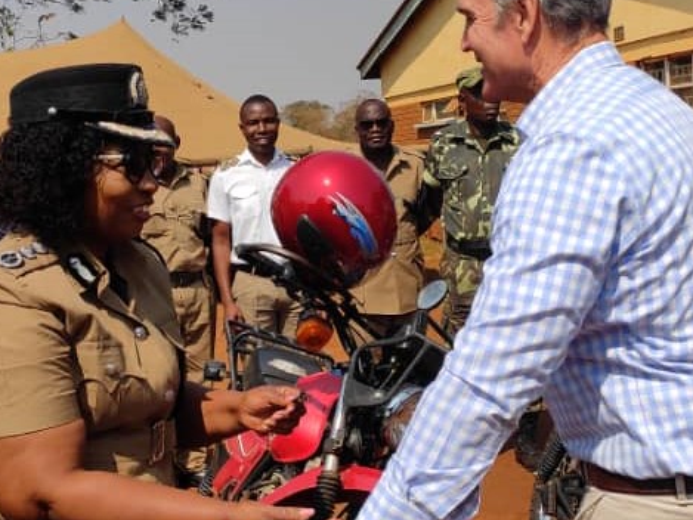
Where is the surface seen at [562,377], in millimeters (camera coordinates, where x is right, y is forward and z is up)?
(325, 1820, -177)

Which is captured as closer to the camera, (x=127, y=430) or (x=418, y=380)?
(x=127, y=430)

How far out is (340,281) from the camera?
11.5ft

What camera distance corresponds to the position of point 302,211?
357cm

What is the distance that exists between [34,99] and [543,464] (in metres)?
2.57

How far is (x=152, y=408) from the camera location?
2034 millimetres

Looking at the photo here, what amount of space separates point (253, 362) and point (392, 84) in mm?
14641

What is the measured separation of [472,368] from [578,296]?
18 cm

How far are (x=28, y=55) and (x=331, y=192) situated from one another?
12.3 meters

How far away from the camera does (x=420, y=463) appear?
1721 millimetres

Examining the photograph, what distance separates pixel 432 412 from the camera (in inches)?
68.0

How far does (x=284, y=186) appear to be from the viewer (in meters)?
3.75

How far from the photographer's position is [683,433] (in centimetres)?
177

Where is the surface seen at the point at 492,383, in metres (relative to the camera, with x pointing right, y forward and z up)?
(0.21, 1.69, -0.17)

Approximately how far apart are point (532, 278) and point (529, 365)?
12 centimetres

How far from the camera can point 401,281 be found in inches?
243

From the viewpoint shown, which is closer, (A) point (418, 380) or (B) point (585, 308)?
(B) point (585, 308)

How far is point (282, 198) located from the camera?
3.68m

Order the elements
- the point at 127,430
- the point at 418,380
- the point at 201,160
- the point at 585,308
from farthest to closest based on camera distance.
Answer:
the point at 201,160 → the point at 418,380 → the point at 127,430 → the point at 585,308

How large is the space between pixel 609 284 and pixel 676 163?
20 cm

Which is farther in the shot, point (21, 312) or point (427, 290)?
point (427, 290)

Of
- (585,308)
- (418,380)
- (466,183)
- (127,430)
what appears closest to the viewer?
(585,308)

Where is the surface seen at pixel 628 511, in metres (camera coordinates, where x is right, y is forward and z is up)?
(0.43, 1.83, -0.38)
